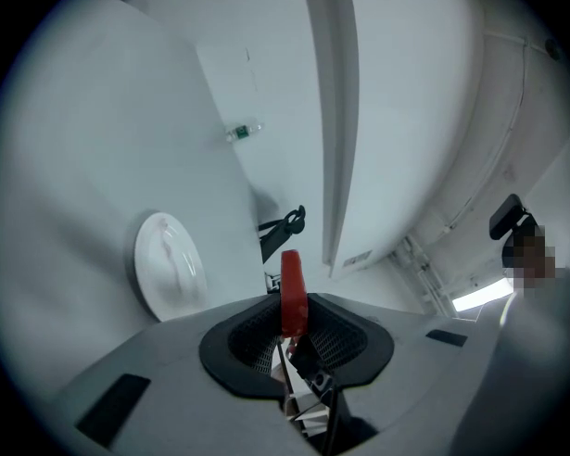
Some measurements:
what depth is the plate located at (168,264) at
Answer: About 6.5 inches
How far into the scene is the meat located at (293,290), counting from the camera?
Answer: About 3.8 inches
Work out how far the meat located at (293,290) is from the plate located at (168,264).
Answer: About 7.3 inches
